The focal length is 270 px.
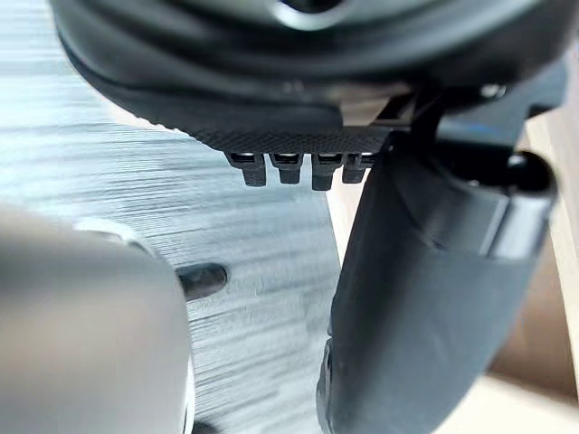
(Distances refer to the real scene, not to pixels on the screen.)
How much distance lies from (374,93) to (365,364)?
5.7cm

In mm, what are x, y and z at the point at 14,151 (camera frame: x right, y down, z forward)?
(-510, -138, 468)

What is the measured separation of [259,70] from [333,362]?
0.232 feet

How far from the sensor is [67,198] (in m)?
0.492

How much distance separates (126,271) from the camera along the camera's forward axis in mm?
89

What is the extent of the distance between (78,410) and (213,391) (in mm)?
557

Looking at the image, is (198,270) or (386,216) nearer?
(386,216)

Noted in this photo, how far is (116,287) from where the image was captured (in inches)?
3.11

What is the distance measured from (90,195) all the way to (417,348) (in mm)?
622

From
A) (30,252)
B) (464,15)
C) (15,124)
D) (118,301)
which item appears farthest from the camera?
(15,124)

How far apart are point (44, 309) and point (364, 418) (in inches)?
3.08

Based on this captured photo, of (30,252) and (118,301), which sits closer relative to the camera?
(30,252)

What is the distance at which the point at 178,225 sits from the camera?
0.557m

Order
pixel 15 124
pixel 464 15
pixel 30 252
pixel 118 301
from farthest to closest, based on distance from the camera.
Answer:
1. pixel 15 124
2. pixel 118 301
3. pixel 30 252
4. pixel 464 15

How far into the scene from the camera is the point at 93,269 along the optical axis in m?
0.072

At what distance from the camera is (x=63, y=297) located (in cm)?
6.1

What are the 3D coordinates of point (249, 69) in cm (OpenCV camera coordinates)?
(-0.9, -2.6, 4.4)

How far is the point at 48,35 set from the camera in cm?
50.2

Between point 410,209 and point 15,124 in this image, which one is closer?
point 410,209

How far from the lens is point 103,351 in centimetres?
9.4

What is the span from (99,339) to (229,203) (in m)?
0.524

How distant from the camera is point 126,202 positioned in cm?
52.7

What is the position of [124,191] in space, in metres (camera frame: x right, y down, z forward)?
(-0.347, -0.075, 0.528)
